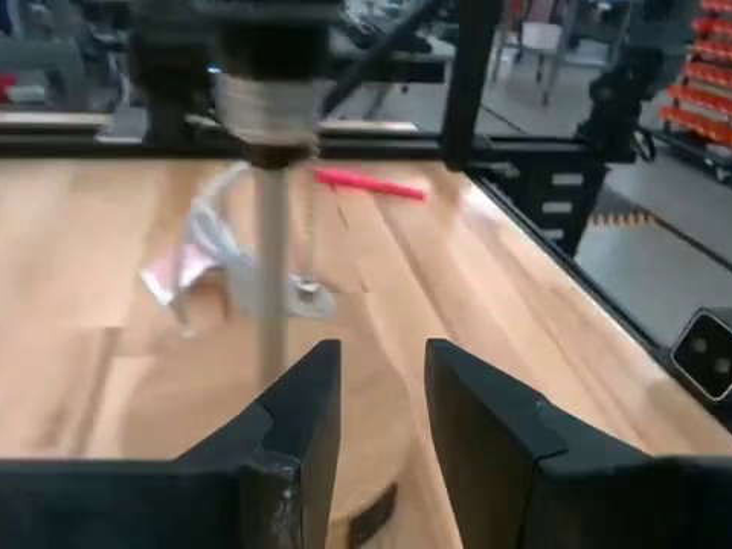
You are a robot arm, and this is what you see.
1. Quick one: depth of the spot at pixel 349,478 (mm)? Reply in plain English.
From the lens, the spot at pixel 349,478 is about 227 millimetres away.
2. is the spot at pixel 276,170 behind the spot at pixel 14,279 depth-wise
no
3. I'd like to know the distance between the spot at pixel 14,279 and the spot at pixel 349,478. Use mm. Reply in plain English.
Measured in 3D, the distance from the spot at pixel 14,279 to the spot at pixel 349,478 is 307 millimetres.
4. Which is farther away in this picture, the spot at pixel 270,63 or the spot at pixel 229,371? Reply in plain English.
Between the spot at pixel 229,371 and the spot at pixel 270,63, the one that lies farther from the camera is the spot at pixel 229,371.
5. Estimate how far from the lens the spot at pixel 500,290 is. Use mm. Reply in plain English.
The spot at pixel 500,290 appears at a camera distance of 419 millimetres.
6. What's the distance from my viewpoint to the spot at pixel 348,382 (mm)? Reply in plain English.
In camera coordinates, the spot at pixel 348,382 has a depth of 273 millimetres.
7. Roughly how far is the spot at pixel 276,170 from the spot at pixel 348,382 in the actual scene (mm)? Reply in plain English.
The real-world distance between the spot at pixel 276,170 and the spot at pixel 348,382 is approximately 141 millimetres.
